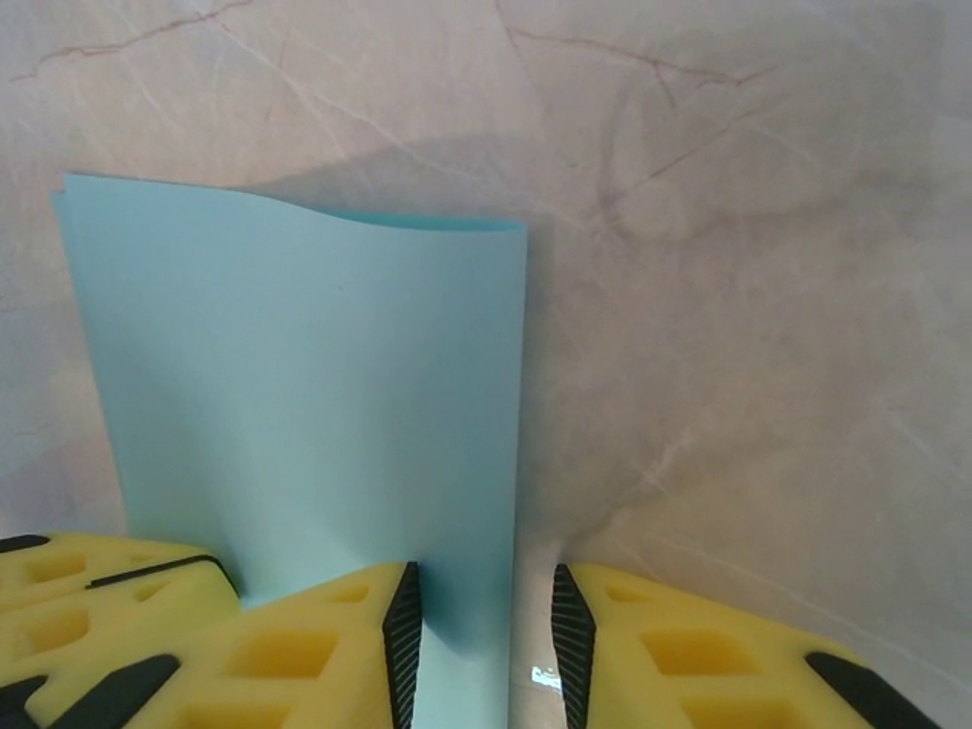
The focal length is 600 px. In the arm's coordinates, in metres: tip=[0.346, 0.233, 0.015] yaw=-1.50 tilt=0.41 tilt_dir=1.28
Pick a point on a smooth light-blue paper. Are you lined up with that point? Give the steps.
Smooth light-blue paper: at (309, 368)
Going straight down, the gripper lands at: (494, 582)
Offset right in the image ≈ -0.032 m
Offset up in the image ≈ 0.032 m
Image right, in the arm's axes = (cos(yaw), sin(yaw)) = (cos(-1.50), sin(-1.50)) = (0.071, -0.997)
Image up, in the arm's axes = (-sin(yaw), cos(yaw)) = (0.997, 0.071)
Move = offset right × image right + offset up × image up = -0.032 × (0.071, -0.997) + 0.032 × (0.997, 0.071) = (0.030, 0.034) m
Target = tip + move = (0.346, 0.233) + (0.030, 0.034) = (0.376, 0.267) m
Length of the move = √(0.030² + 0.034²) = 0.045 m
Lined up (within 0.02 m)? 0.045 ≥ 0.02, so no
